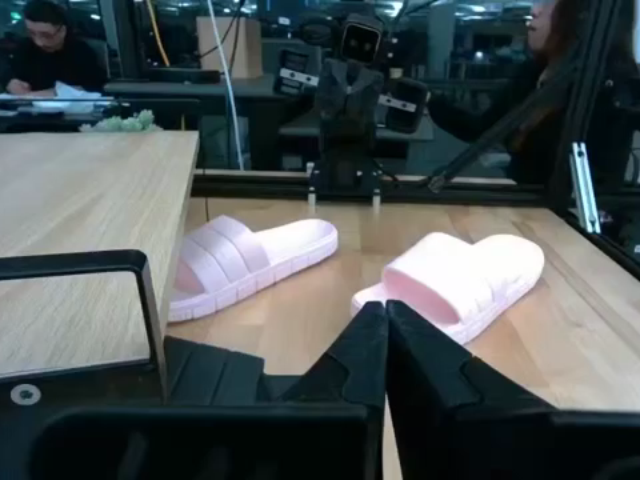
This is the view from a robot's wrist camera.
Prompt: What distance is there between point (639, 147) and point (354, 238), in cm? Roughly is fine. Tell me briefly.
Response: Straight-line distance, point (639, 147) to point (354, 238): 53 centimetres.

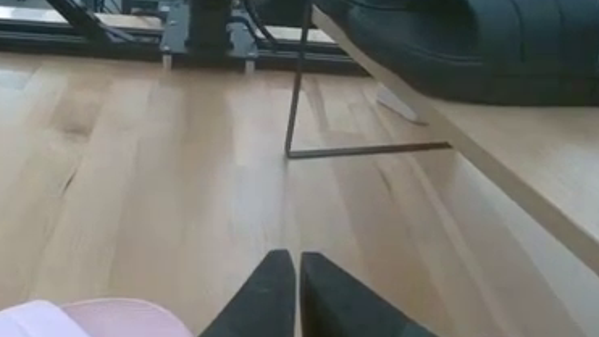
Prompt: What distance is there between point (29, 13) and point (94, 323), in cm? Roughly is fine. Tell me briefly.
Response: Straight-line distance, point (29, 13) to point (94, 323): 61 centimetres.

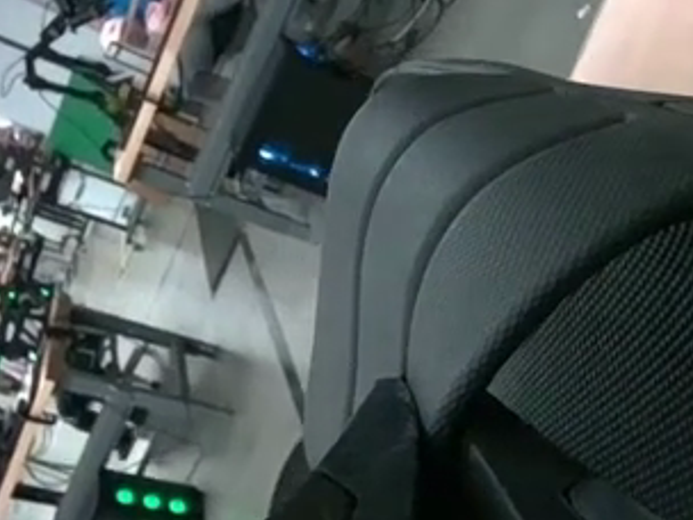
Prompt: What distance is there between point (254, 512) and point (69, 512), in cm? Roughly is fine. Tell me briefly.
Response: Straight-line distance, point (254, 512) to point (69, 512): 80 centimetres.

